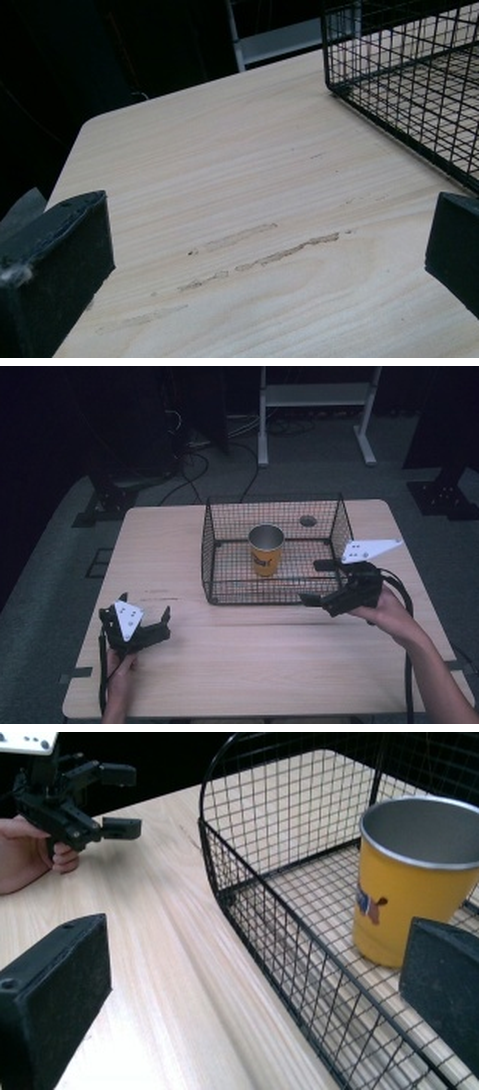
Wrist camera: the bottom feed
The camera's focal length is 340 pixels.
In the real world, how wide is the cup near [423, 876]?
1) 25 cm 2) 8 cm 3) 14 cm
2)
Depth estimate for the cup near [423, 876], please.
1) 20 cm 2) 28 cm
1)
